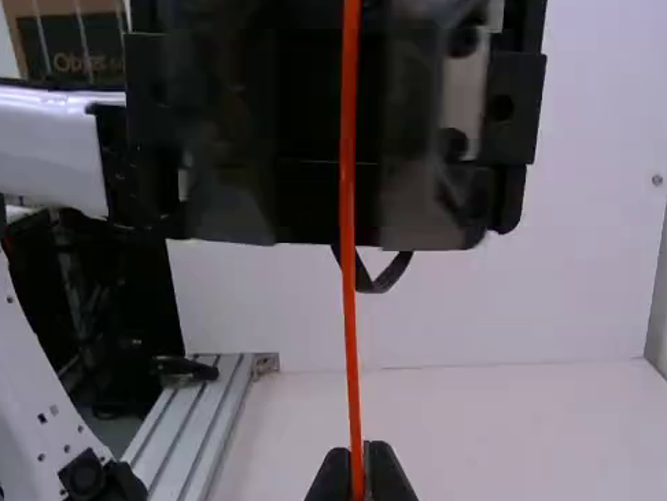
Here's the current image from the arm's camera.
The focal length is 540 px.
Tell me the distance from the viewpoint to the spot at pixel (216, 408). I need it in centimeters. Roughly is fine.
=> Somewhere near 76 centimeters.
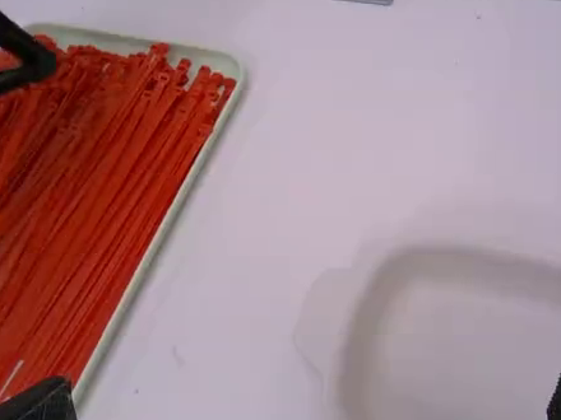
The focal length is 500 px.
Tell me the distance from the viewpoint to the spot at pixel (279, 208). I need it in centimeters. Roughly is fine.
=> Somewhere near 37 centimeters.
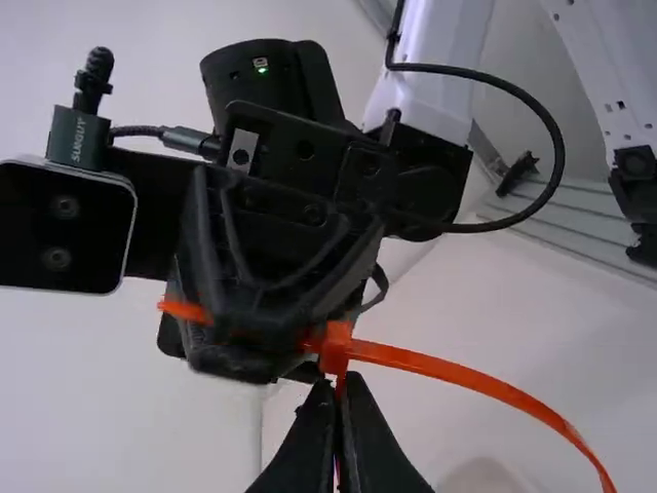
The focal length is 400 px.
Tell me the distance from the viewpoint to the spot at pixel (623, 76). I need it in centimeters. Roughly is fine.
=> Somewhere near 31 centimeters.
